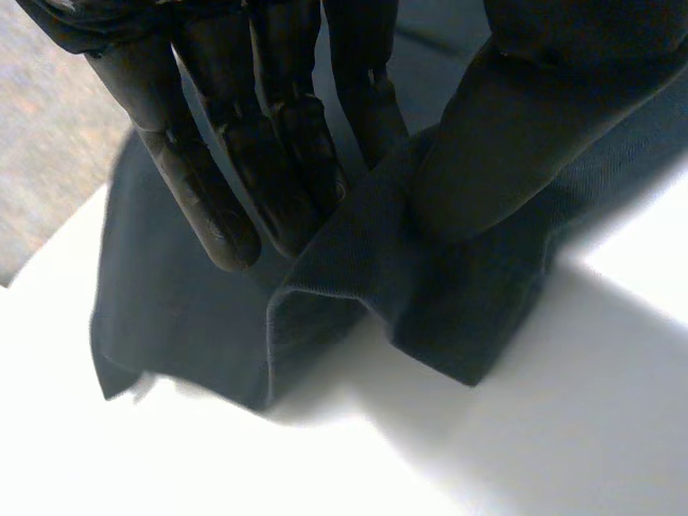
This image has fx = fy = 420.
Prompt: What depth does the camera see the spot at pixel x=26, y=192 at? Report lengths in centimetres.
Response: 64.8cm

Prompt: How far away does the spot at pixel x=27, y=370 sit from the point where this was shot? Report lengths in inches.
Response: 20.2in

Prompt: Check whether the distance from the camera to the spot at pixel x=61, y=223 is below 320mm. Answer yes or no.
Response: No

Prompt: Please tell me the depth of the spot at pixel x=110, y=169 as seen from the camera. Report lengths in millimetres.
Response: 687mm

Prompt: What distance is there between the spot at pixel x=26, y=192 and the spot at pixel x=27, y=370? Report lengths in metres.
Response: 0.294m

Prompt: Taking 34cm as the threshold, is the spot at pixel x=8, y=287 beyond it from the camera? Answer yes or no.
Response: Yes

